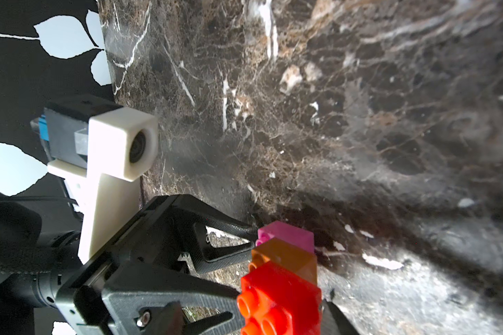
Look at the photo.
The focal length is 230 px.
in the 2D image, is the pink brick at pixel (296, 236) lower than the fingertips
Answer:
no
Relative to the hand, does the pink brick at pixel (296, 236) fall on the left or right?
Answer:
right
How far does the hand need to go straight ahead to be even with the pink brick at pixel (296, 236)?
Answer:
around 0.051 meters
